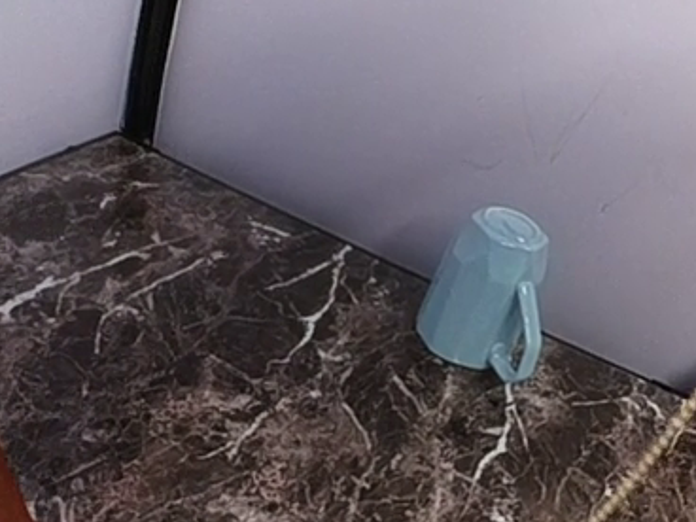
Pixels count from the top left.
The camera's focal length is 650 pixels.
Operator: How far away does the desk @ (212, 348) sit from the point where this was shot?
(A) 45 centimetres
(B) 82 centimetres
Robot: (A)
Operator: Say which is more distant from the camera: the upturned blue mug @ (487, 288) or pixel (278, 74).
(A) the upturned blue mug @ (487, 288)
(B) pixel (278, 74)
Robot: (B)
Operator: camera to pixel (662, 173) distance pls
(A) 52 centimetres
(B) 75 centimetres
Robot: (A)
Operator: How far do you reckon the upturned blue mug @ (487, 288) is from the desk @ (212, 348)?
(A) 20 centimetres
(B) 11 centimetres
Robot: (A)
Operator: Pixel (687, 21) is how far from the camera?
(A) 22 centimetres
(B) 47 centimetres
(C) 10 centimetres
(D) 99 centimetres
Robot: (B)
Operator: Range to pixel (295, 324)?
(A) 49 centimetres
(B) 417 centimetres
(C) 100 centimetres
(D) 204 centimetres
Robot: (A)
